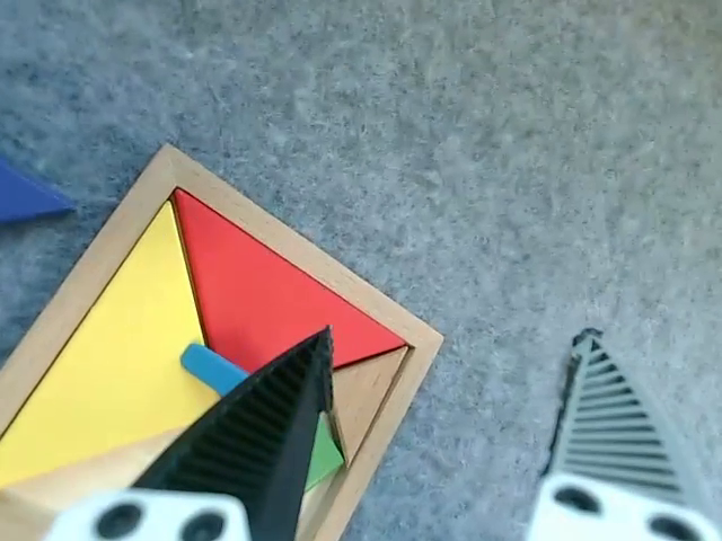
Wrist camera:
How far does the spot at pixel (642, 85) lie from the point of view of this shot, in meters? Roughly 0.264 meters.
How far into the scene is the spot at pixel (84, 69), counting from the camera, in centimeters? It's roughly 15.4 centimeters from the lens.
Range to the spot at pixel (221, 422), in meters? 0.094 meters.
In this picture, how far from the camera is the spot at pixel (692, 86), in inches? Somewhere near 11.1 inches.
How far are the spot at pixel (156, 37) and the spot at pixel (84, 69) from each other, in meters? Approximately 0.024 meters.
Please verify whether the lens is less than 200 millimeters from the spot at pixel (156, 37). yes
